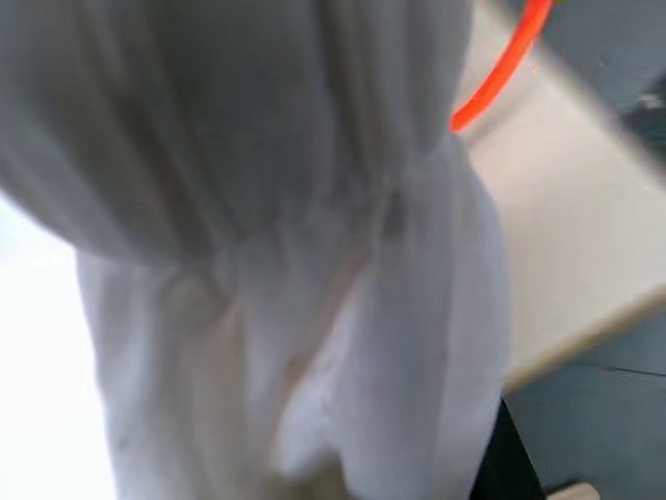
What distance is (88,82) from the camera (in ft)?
0.325

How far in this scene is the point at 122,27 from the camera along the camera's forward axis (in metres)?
0.097

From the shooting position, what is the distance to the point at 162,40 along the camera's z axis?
0.315 feet

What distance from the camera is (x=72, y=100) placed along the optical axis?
0.099 m

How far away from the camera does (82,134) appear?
0.101m

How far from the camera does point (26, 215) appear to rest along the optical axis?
0.387 ft
